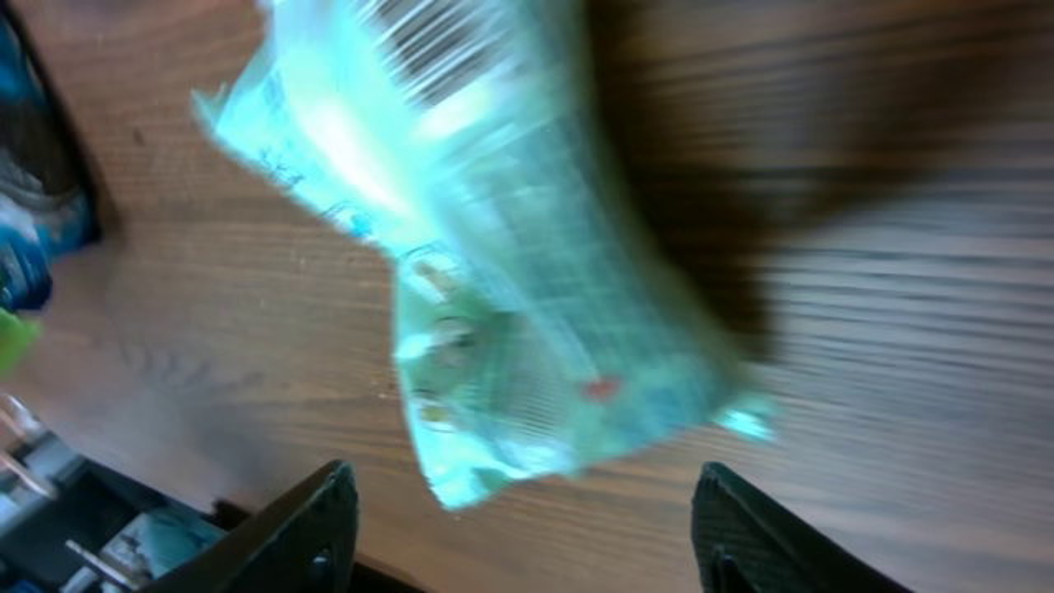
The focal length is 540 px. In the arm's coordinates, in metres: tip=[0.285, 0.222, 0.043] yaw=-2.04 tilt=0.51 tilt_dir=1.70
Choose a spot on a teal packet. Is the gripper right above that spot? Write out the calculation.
Teal packet: pixel (513, 282)
Where the gripper would land: (556, 421)
Gap right in the picture ≈ -0.012 m
Gap up in the picture ≈ 0.026 m
Picture right, in the arm's axes = (cos(yaw), sin(yaw)) = (cos(-2.04), sin(-2.04)) = (-0.452, -0.892)
Picture up, in the arm's axes = (-sin(yaw), cos(yaw)) = (0.892, -0.452)
Move = gap right × picture right + gap up × picture up = -0.012 × (-0.452, -0.892) + 0.026 × (0.892, -0.452) = (0.029, -0.001) m
New position = tip + move = (0.285, 0.222) + (0.029, -0.001) = (0.314, 0.221) m
Length of the move = √(0.029² + (-0.001)²) = 0.029 m
Lined up (within 0.02 m)? 0.029 ≥ 0.02, so no
